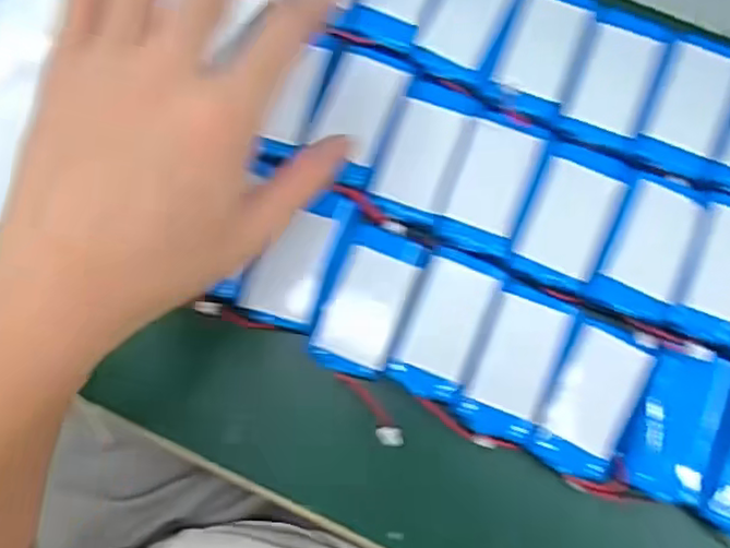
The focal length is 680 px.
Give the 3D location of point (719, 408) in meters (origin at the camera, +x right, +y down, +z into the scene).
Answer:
(0.159, 0.061, 0.308)

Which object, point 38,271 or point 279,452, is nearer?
point 38,271

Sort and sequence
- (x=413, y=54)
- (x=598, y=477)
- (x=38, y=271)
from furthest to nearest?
(x=413, y=54) > (x=598, y=477) > (x=38, y=271)

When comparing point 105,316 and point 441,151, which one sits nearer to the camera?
point 105,316

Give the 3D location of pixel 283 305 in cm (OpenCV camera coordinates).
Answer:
(-3.8, 1.4, 31.8)

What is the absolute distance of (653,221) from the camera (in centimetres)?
31.5

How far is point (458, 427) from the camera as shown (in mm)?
314

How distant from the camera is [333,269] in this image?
0.320m

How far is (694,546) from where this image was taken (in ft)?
1.026

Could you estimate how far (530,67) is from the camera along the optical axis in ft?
1.074

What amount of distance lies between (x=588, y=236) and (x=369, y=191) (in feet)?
0.339

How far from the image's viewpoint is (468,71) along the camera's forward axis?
33.0cm

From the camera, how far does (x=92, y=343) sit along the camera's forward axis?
24.0 cm

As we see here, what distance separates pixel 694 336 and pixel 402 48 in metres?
0.191

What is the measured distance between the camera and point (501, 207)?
319 mm

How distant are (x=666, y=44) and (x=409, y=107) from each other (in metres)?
0.127

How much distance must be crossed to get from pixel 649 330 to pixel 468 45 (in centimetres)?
15.8

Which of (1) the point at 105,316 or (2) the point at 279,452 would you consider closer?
(1) the point at 105,316

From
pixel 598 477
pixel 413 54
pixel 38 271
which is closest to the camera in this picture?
pixel 38 271

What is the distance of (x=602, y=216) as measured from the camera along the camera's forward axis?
316mm

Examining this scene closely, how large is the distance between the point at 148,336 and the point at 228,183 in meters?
0.123

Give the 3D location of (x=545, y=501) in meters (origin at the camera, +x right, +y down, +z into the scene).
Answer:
(0.086, 0.109, 0.329)

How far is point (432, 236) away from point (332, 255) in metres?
0.048
